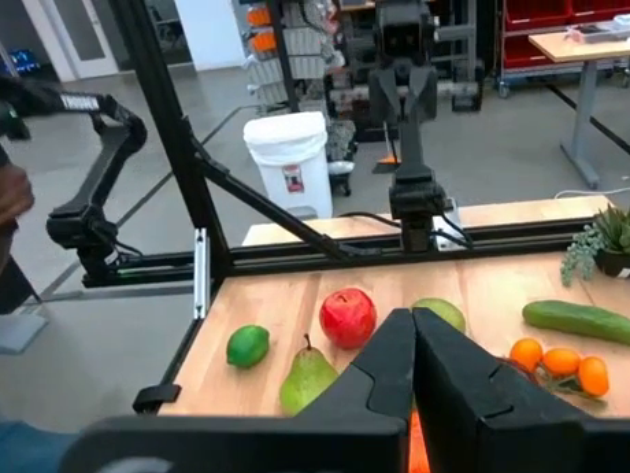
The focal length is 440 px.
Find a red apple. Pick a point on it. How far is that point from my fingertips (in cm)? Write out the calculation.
Where the fingertips would meet: pixel (409, 324), depth ≈ 10.9 cm
Red apple: pixel (347, 313), depth ≈ 59.3 cm
Ahead = object depth - fingertip depth = 59.3 - 10.9 = 48.4 cm
Right of the fingertips ≈ -3.6 cm
Down from the fingertips ≈ 6.8 cm
Straight-line distance = sqrt(ahead^2 + right^2 + down^2) = sqrt(48.4^2 + (-3.6)^2 + 6.8^2) = 49.0 cm
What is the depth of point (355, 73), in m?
0.540
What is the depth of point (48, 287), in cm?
239.9
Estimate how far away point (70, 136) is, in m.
4.923
